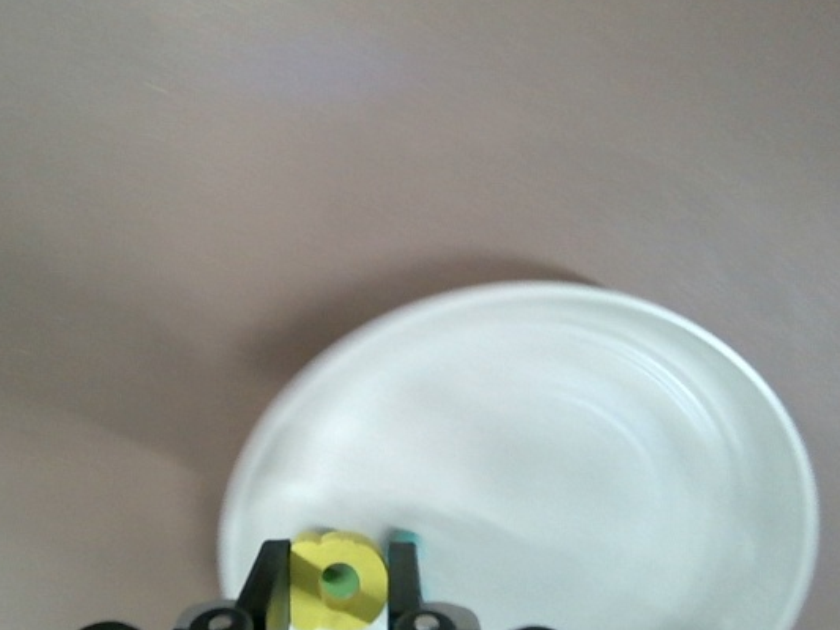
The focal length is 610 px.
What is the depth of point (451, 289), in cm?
20.2
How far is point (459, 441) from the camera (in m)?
0.212
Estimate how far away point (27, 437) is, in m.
0.217
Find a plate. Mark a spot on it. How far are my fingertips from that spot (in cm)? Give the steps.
Where the fingertips would meet: pixel (342, 580), depth ≈ 16.4 cm
Plate: pixel (596, 473), depth ≈ 21.6 cm
Ahead = object depth − fingertip depth = 21.6 − 16.4 = 5.2 cm
Right of the fingertips ≈ 8.7 cm
Down from the fingertips ≈ -1.9 cm
Distance = √(ahead² + right² + down²) = √(5.2² + 8.7² + (-1.9)²) = 10.3 cm
